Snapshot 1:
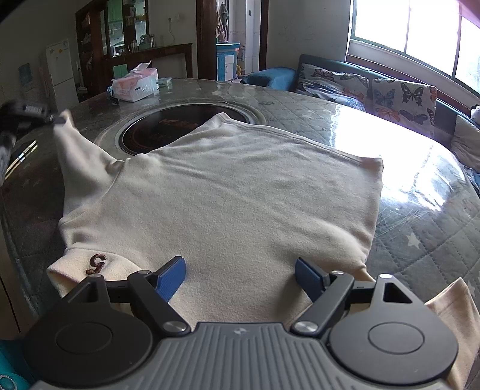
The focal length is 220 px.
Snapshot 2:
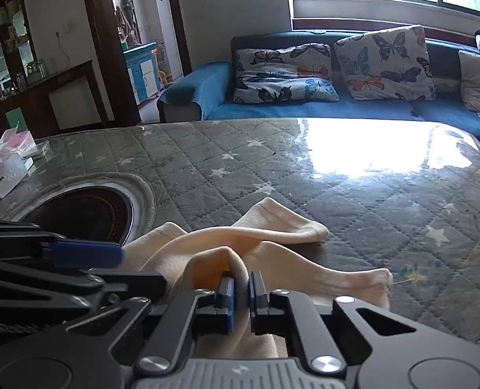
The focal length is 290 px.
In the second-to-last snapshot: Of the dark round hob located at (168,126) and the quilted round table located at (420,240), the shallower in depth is the quilted round table.
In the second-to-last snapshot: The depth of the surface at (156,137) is 34.0 centimetres.
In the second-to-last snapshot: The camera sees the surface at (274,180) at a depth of 23.8 centimetres.
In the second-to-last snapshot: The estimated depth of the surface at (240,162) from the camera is 26.4 centimetres.
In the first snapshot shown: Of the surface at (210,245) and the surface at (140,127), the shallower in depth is the surface at (210,245).
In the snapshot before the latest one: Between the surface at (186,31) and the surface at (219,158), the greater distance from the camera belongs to the surface at (186,31).
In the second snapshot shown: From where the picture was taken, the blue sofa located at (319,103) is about 151.7 centimetres away.
